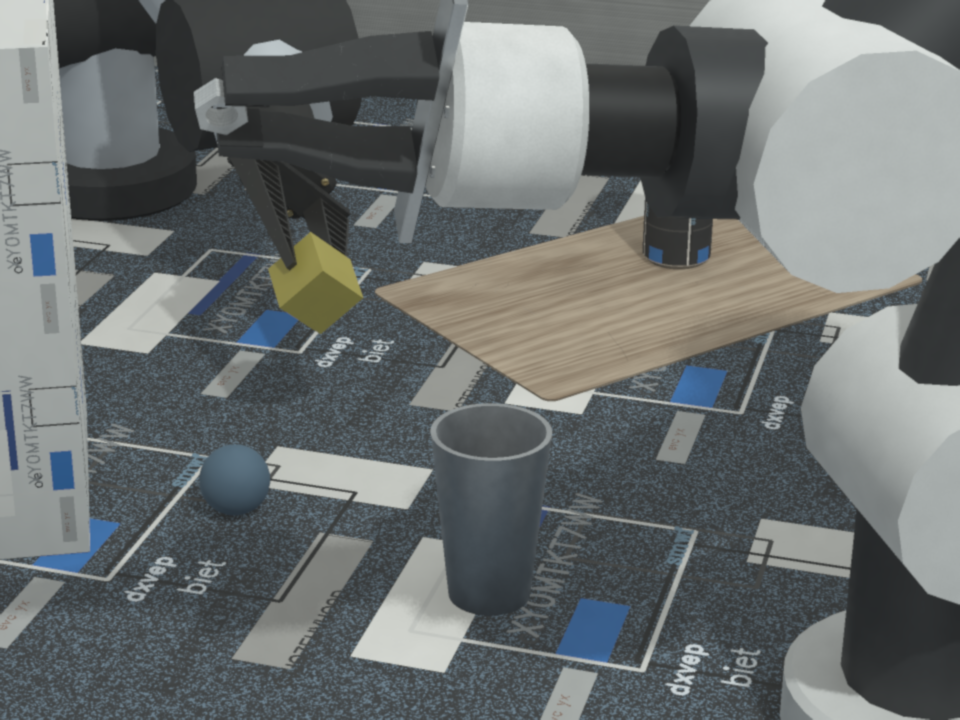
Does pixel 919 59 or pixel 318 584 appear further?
pixel 318 584

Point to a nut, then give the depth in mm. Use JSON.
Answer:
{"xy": [219, 116], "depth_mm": 843}

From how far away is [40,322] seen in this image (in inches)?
45.50

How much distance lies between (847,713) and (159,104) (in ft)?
3.63

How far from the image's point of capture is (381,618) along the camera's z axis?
1.16 meters

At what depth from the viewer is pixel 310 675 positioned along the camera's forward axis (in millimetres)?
1114

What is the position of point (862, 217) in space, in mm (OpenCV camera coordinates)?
(156, -58, 855)

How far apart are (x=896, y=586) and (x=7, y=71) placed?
0.52 meters

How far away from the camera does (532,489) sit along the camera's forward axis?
1135mm

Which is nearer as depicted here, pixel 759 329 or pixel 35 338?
pixel 35 338

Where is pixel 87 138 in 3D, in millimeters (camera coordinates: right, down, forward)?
(-316, -178, 1681)

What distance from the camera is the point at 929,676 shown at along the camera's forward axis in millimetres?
1014

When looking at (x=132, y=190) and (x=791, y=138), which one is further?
(x=132, y=190)

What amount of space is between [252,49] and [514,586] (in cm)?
47.0

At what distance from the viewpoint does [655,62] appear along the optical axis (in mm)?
895

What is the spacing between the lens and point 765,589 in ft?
3.92

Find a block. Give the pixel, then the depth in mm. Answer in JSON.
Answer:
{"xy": [316, 284], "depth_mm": 1286}

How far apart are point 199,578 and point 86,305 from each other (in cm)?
39.6

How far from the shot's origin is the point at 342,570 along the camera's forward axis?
3.968 ft
